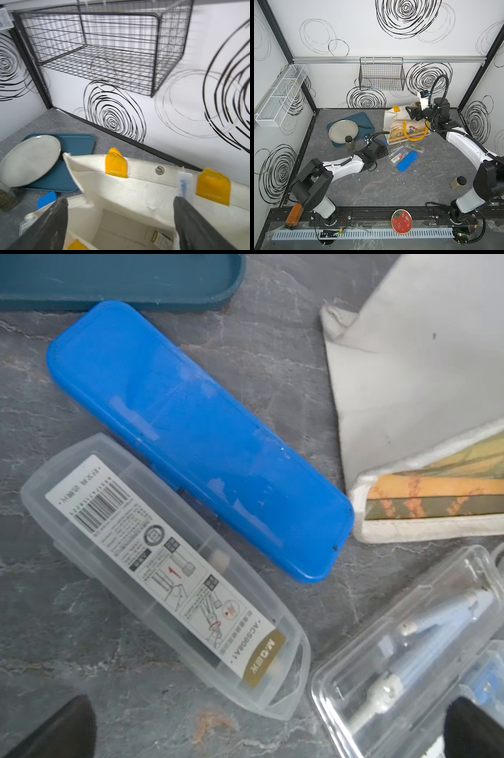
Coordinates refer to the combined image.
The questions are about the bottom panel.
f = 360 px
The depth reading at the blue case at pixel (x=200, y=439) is 0.17 m.
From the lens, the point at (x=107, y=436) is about 0.18 m away.
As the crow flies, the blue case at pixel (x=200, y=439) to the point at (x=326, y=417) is 0.09 m.
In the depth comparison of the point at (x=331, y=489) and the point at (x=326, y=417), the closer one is the point at (x=331, y=489).
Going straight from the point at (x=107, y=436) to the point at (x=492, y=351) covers 0.19 m.
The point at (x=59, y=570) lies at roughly 0.16 m from the camera.
